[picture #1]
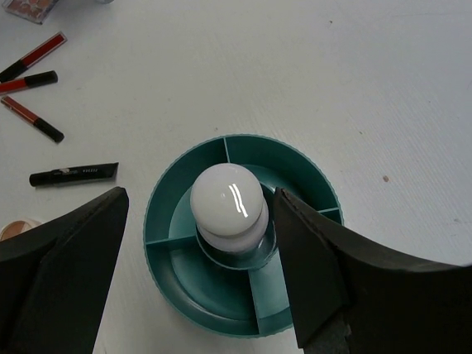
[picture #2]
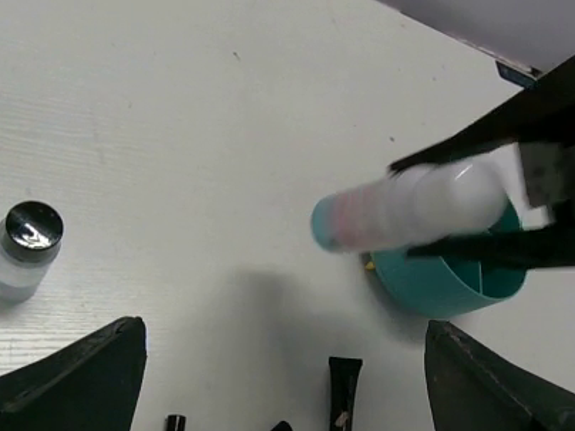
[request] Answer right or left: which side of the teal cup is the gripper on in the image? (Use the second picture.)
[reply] left
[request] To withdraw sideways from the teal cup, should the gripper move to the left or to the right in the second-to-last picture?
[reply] right
